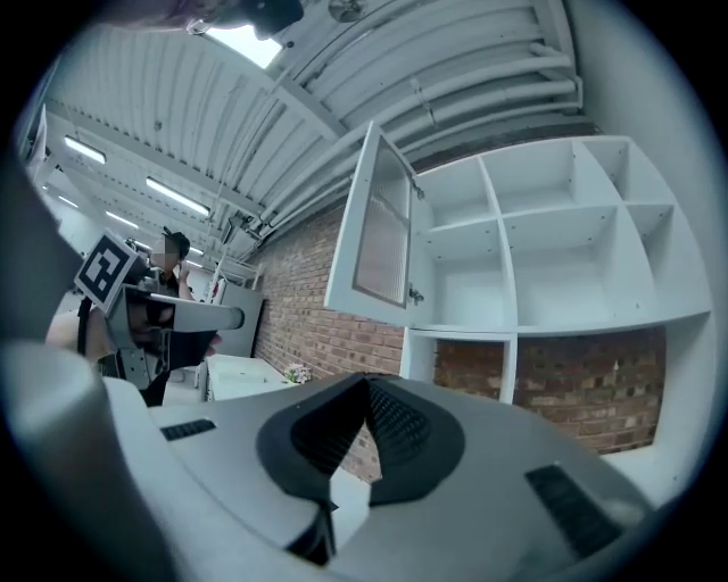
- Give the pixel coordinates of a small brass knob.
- There isn't a small brass knob in this view.
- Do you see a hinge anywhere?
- yes
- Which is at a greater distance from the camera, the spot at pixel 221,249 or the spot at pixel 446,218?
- The spot at pixel 221,249 is the more distant one.
